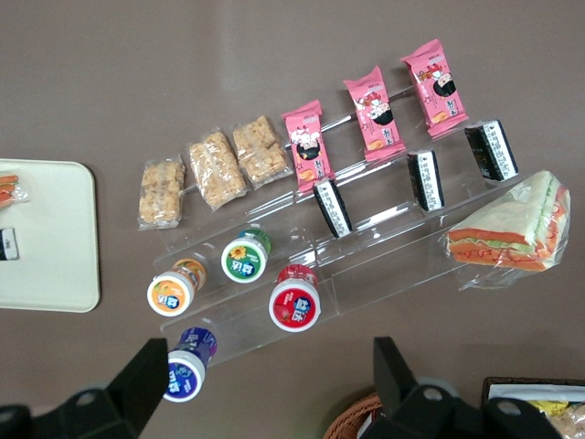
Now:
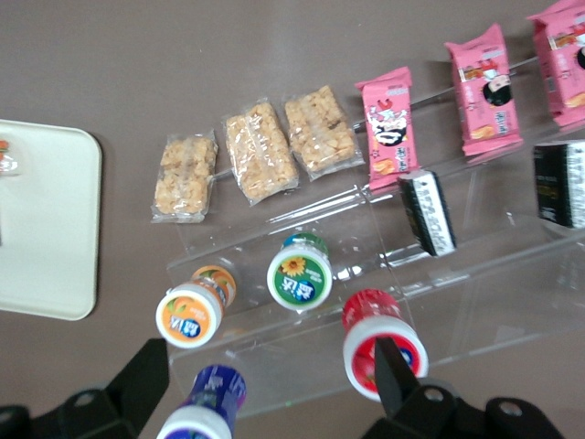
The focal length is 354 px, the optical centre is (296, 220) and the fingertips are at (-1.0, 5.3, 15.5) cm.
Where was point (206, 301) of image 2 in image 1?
[181, 282]
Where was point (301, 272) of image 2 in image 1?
[244, 256]
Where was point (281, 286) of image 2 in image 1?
[231, 267]
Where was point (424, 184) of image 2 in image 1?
[324, 189]
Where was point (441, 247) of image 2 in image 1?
[341, 231]
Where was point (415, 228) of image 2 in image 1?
[325, 219]
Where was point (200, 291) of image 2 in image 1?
[177, 276]
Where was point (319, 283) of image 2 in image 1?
[257, 263]
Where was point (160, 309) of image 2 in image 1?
[149, 290]
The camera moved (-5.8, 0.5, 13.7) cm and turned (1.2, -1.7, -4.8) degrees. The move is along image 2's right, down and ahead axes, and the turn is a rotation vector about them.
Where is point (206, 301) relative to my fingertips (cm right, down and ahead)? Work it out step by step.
Same point in image 1: (181, 282)
Lens distortion: small
With the camera's turn undone = (181, 282) rotated by (-1.2, 1.7, 4.8) degrees = (187, 280)
Parallax in y = 280 − 301 = -21 px
Pixels from centre = 280 − 220 = 60 px
Depth = (focal length × move down − pixels from centre × move ahead) / parallax = (354 × 0.5 − 60 × 13.7) / (-21) = (177 − 822) / (-21) = -645 / (-21) = 30.7 cm
Right of the camera = (x − centre x) × depth / focal length = (206 − 296) × 30.7 / 354 = -7.8 cm
Down from the camera = (y − centre y) × depth / focal length = (301 − 220) × 30.7 / 354 = 7.0 cm
From the fingertips = (right, down, depth) − fingertips = (-7.8, 7.0, 30.7) − (-1.0, 5.3, 15.5) = (-6.8, 1.7, 15.2) cm
Would closing now pinch that exact spot? no
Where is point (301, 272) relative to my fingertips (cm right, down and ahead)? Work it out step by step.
Same point in image 1: (244, 256)
Lens distortion: small
With the camera's turn undone = (244, 256) rotated by (-1.2, 1.7, 4.8) degrees = (251, 259)
Parallax in x = 251 − 301 = -50 px
Pixels from centre = 251 − 296 = -45 px
Depth = (focal length × move right − pixels from centre × move ahead) / parallax = (354 × (-5.8) − (-45) × 13.7) / (-50) = (-2053.2 − (-616.5)) / (-50) = -1436.7 / (-50) = 28.7 cm
Right of the camera = (x − centre x) × depth / focal length = (301 − 296) × 28.7 / 354 = 0.4 cm
Down from the camera = (y − centre y) × depth / focal length = (272 − 220) × 28.7 / 354 = 4.2 cm
From the fingertips = (right, down, depth) − fingertips = (0.4, 4.2, 28.7) − (-1.0, 5.3, 15.5) = (1.4, -1.1, 13.2) cm
Would closing now pinch that exact spot? no
